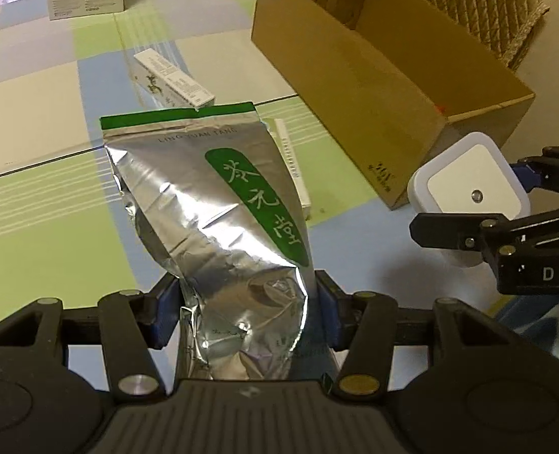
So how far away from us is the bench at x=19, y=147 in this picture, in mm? roughly 336 mm
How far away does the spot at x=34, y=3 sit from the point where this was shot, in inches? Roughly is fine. roughly 19 in
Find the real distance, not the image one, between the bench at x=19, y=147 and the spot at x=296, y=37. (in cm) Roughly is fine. roughly 35 cm
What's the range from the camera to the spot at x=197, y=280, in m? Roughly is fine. roughly 0.12 m
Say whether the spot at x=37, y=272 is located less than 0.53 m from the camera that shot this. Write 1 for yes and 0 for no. 1
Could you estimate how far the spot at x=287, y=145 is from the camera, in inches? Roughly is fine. roughly 15 in
